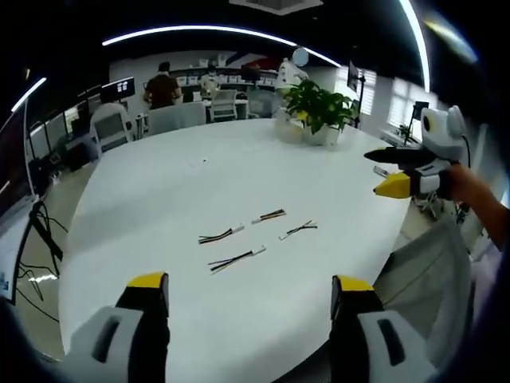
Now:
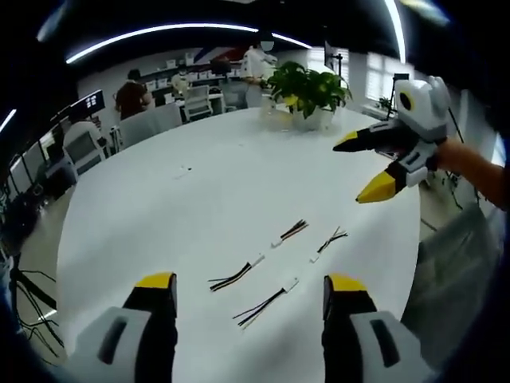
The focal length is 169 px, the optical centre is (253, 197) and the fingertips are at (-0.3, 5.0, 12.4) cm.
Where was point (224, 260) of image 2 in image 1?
[214, 225]
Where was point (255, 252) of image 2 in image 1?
[238, 222]
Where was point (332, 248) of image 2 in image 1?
[301, 234]
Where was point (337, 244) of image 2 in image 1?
[306, 232]
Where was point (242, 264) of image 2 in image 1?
[226, 229]
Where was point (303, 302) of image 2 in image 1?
[264, 264]
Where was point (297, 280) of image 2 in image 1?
[264, 248]
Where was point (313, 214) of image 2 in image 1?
[293, 207]
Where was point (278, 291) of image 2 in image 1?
[247, 252]
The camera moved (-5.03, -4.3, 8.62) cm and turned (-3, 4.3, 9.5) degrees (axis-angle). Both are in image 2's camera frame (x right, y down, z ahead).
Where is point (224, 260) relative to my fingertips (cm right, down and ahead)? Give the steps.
Same point in image 1: (214, 225)
Lens distortion: too large to triangulate
Depth ~ 24.2 cm
Right of the camera ~ -4.5 cm
Down from the camera ~ 9.5 cm
From the fingertips = (right, down, depth) - fingertips = (-4.5, 9.5, 24.2) - (-0.3, 5.0, 12.4) = (-4.2, 4.5, 11.8) cm
Would closing now pinch that exact spot? no
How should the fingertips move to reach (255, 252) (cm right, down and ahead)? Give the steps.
Same point in image 1: (238, 222)
Lens distortion: small
Without the rotation = (238, 222) rotated by (3, -4.3, -9.5) degrees = (229, 216)
Parallax in y = 216 - 252 = -36 px
Pixels from centre = 216 - 197 = 19 px
Depth = (focal length * move down - pixels from centre * move ahead) / parallax = (169 * (-4.3) - 19 * 8.62) / (-36) = (-726.7 - 163.78) / (-36) = -890.48 / (-36) = 24.7 cm
Right of the camera ~ 0.3 cm
Down from the camera ~ 8.3 cm
From the fingertips = (right, down, depth) - fingertips = (0.3, 8.3, 24.7) - (-0.3, 5.0, 12.4) = (0.6, 3.3, 12.3) cm
Would closing now pinch that exact spot? no
